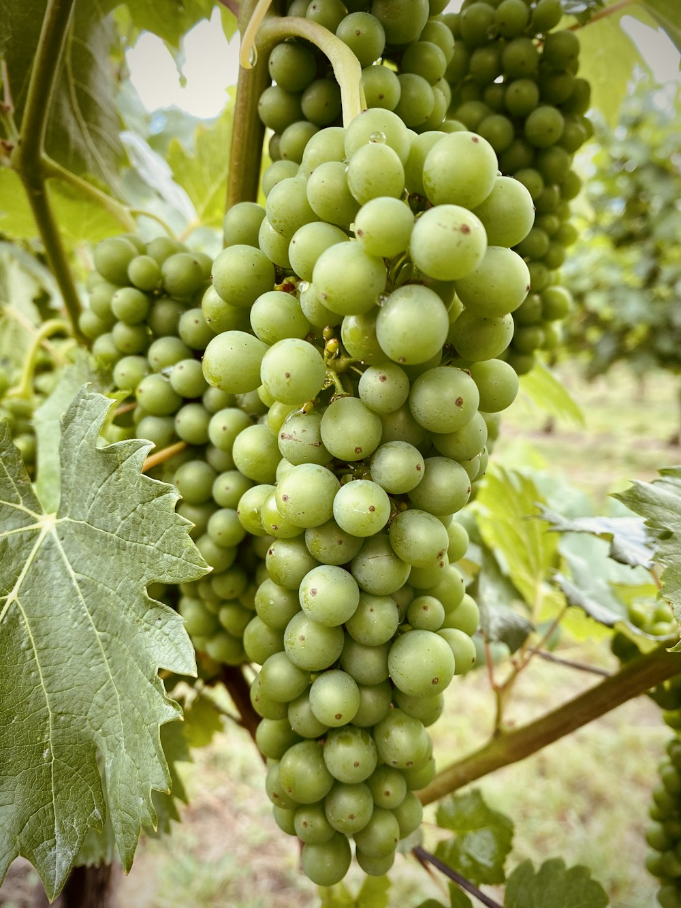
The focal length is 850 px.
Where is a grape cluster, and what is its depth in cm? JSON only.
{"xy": [366, 457], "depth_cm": 17.6}
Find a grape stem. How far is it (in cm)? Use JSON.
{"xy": [325, 45], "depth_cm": 18.0}
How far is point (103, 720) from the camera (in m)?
0.197
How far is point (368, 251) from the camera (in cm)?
15.5
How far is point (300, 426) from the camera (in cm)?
17.6
